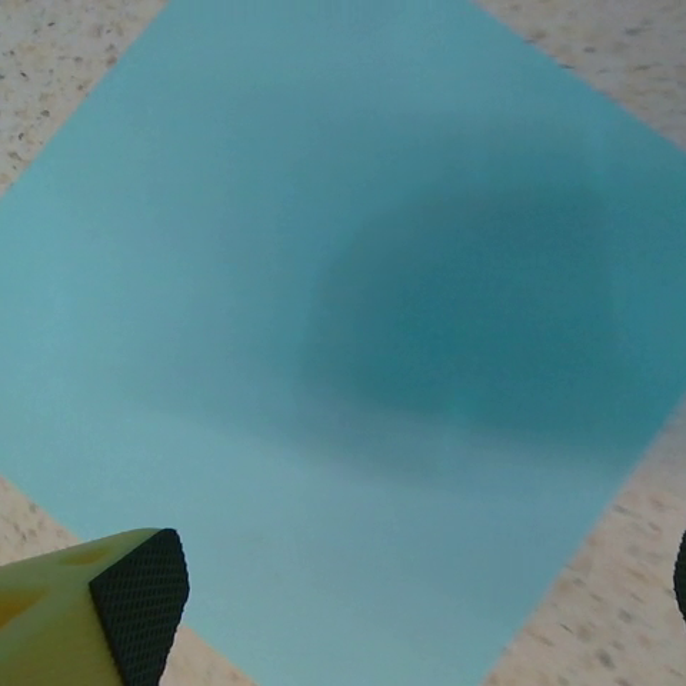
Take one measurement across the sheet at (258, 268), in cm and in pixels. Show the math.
Real size ≈ 18.9 cm
Opposite edges: (63, 129), (600, 511)
Size in the image = √((600 - 63)² + (511 - 129)²) = 659 px
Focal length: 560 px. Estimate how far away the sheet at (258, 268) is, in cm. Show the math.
Depth = focal length × real size / size in the image = 560 × 18.9 / 659 = 16.1 cm
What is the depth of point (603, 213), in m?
0.160
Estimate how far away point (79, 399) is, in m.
0.155
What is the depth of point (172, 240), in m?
0.159
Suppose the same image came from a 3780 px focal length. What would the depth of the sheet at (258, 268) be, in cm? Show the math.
Depth = focal length × real size / size in the image = 3780 × 18.9 / 659 = 108.4 cm
